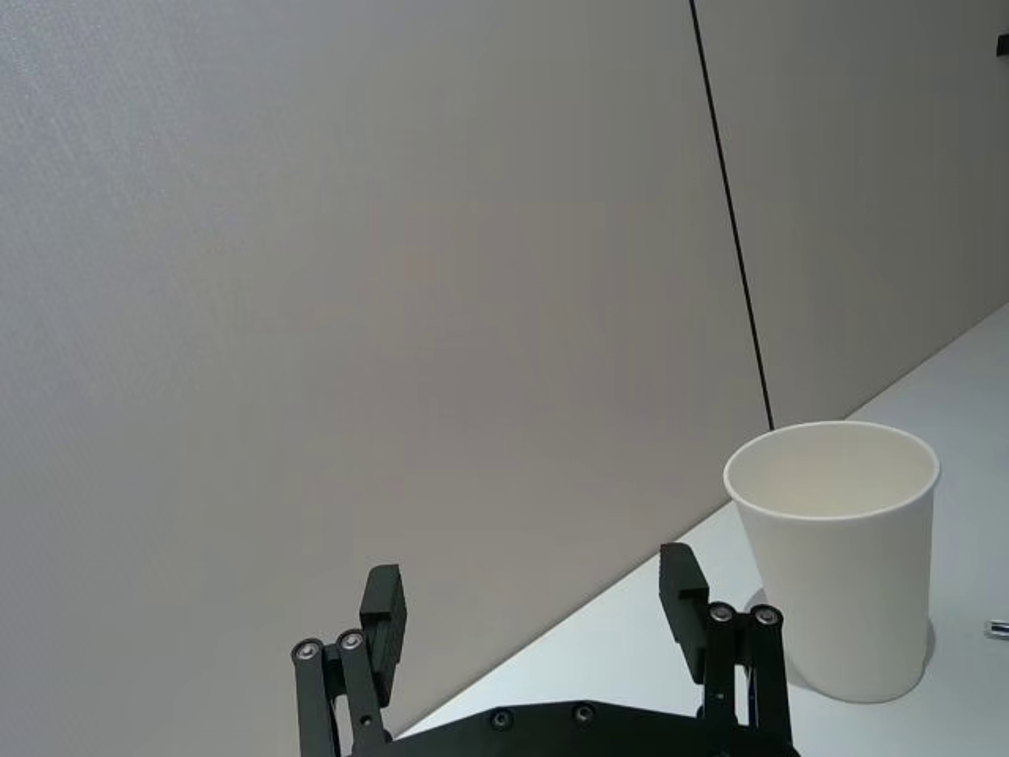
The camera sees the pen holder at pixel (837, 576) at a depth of 25.4 centimetres.
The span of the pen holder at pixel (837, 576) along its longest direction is 13.0 centimetres.
